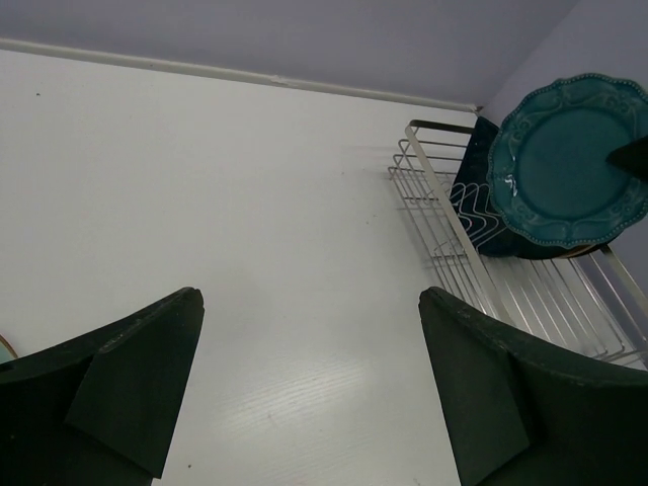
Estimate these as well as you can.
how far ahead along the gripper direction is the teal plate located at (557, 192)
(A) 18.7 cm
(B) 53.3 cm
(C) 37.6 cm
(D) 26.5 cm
(D) 26.5 cm
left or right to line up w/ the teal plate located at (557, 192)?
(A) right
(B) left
(A) right
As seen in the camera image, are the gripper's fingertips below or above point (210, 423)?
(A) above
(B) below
(A) above
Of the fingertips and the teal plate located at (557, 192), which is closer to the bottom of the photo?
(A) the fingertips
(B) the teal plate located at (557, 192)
(A) the fingertips
